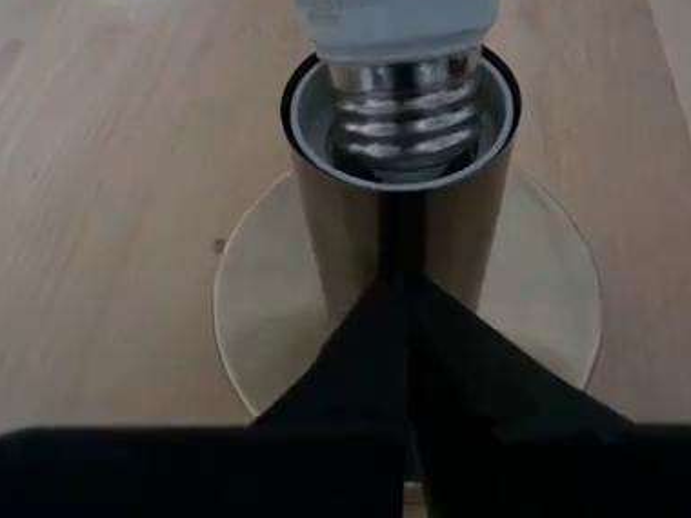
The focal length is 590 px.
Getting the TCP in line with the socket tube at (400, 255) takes 0 cm to the left and 1 cm up.
